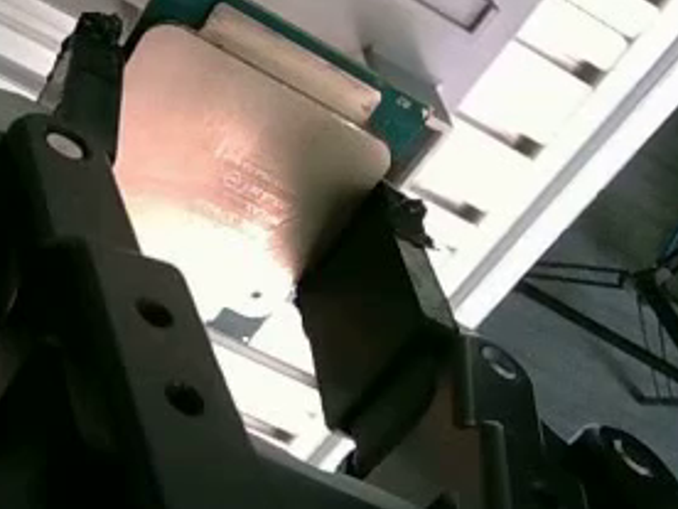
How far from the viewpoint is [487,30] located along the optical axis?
406mm

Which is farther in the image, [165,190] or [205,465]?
[165,190]

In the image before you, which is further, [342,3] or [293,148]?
[342,3]

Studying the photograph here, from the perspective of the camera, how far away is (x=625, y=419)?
5.709ft

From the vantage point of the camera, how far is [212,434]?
7.5 centimetres

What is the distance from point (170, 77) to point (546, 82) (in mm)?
318

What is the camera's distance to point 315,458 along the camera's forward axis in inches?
21.28

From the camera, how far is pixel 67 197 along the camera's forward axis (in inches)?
3.73

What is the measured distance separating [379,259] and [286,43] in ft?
0.111

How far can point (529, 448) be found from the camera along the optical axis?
0.104 meters

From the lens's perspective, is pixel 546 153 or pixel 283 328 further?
pixel 283 328

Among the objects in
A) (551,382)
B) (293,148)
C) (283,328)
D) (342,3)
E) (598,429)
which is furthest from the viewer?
(551,382)

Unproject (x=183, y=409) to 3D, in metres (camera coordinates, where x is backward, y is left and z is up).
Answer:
(-0.079, 0.013, -0.013)

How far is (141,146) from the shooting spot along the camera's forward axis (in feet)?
0.463

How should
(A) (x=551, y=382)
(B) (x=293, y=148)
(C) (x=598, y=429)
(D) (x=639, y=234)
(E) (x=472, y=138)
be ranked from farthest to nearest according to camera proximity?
(A) (x=551, y=382) > (D) (x=639, y=234) > (E) (x=472, y=138) > (B) (x=293, y=148) > (C) (x=598, y=429)

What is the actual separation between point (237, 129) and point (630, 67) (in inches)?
12.74

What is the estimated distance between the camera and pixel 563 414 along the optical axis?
5.687ft

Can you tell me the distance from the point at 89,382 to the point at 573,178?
404 millimetres

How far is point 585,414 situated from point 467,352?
1679 mm

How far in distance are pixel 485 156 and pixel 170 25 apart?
0.328 meters

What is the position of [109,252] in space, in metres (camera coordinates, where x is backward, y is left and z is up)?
(-0.088, 0.021, 0.000)

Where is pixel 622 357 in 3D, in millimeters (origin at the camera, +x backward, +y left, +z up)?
(-1669, -444, -164)

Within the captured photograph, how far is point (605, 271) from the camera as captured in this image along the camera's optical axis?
1409mm
